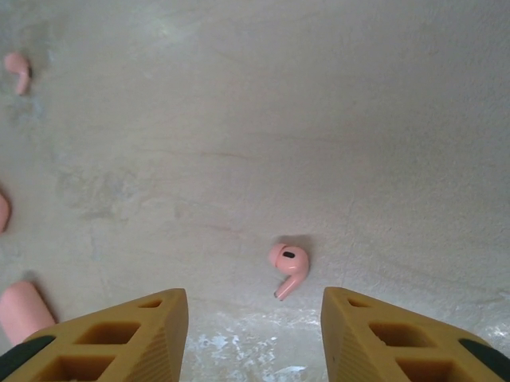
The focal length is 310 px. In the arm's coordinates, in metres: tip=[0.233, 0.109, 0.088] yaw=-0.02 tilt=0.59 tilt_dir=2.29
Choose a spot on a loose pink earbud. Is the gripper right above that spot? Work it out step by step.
Loose pink earbud: pixel (288, 267)
Going straight down, the gripper lands at: (317, 247)
Gap right in the picture ≈ -0.012 m
Gap up in the picture ≈ -0.008 m
Picture right, in the arm's axes = (cos(yaw), sin(yaw)) = (cos(-0.02), sin(-0.02)) = (1.000, -0.020)
Picture up, in the arm's axes = (-sin(yaw), cos(yaw)) = (0.020, 1.000)
Move = gap right × picture right + gap up × picture up = -0.012 × (1.000, -0.020) + (-0.008) × (0.020, 1.000) = (-0.012, -0.008) m
New position = tip + move = (0.233, 0.109) + (-0.012, -0.008) = (0.221, 0.101) m
Distance to move = √((-0.012)² + (-0.008)²) = 0.014 m
Lined up (within 0.02 m)? 0.014 < 0.02, so yes
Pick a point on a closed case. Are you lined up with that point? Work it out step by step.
Closed case: pixel (22, 312)
Going straight down, the gripper lands at: (317, 247)
Gap right in the picture ≈ -0.238 m
Gap up in the picture ≈ -0.075 m
Picture right, in the arm's axes = (cos(yaw), sin(yaw)) = (cos(-0.02), sin(-0.02)) = (1.000, -0.020)
Picture up, in the arm's axes = (-sin(yaw), cos(yaw)) = (0.020, 1.000)
Move = gap right × picture right + gap up × picture up = -0.238 × (1.000, -0.020) + (-0.075) × (0.020, 1.000) = (-0.239, -0.070) m
New position = tip + move = (0.233, 0.109) + (-0.239, -0.070) = (-0.006, 0.039) m
Distance to move = √((-0.239)² + (-0.070)²) = 0.249 m
Lined up (within 0.02 m)? 0.249 ≥ 0.02, so no
